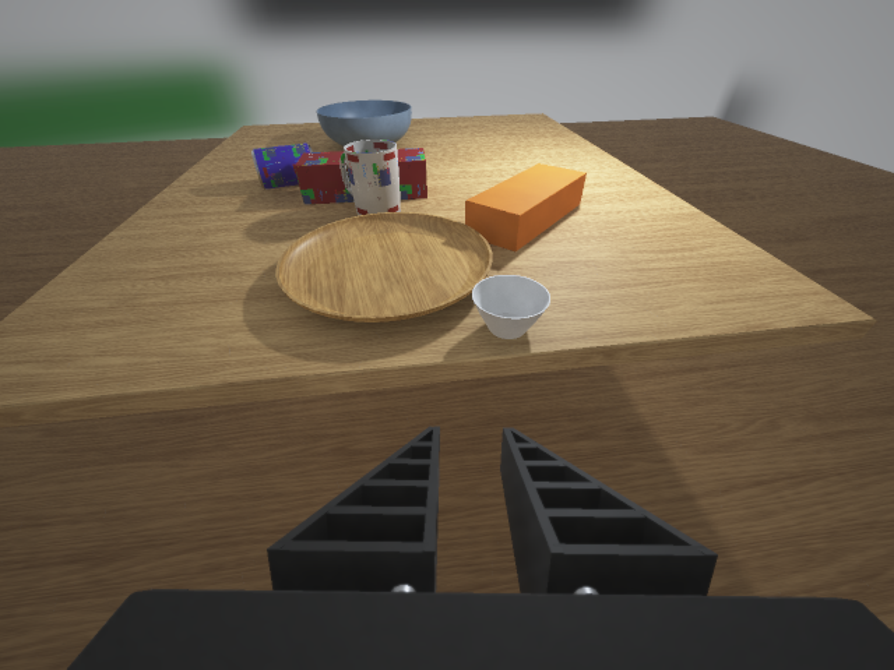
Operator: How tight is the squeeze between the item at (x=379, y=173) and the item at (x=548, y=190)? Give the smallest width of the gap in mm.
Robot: 141
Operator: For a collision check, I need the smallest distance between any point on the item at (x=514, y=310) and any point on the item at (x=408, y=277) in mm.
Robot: 16
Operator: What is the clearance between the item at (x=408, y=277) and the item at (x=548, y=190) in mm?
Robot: 14
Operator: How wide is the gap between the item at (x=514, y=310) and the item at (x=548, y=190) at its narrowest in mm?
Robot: 137
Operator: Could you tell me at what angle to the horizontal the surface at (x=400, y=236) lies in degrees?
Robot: 3
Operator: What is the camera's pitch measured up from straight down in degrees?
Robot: 50
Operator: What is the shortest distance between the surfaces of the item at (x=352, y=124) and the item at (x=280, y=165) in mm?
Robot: 144
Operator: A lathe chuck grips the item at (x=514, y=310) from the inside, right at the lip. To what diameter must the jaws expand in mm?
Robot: 79
